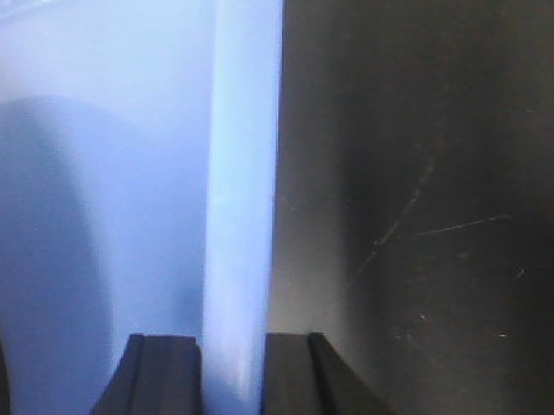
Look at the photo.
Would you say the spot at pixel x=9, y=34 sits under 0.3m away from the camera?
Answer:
yes
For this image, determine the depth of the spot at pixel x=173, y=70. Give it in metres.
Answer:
approx. 0.155m
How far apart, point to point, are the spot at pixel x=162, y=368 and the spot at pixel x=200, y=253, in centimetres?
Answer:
approx. 6.3cm
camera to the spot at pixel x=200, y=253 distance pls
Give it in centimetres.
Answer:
approx. 15.4cm
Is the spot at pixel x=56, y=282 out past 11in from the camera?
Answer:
no
